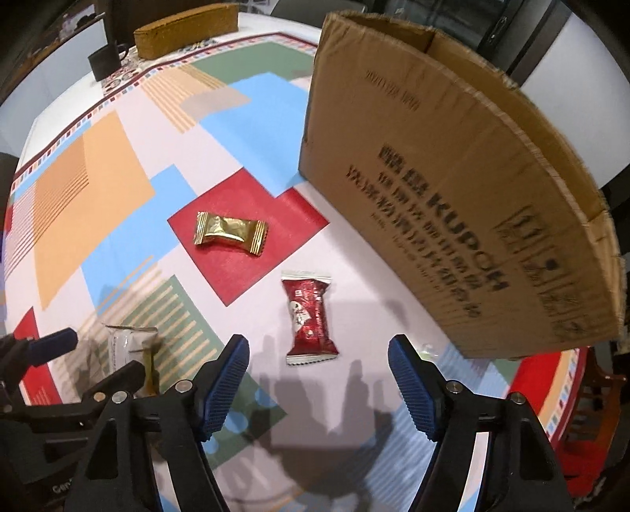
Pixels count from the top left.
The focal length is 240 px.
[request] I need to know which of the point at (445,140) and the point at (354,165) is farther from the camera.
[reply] point at (354,165)
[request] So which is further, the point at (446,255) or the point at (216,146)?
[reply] point at (216,146)
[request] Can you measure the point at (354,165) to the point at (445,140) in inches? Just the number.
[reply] 2.8
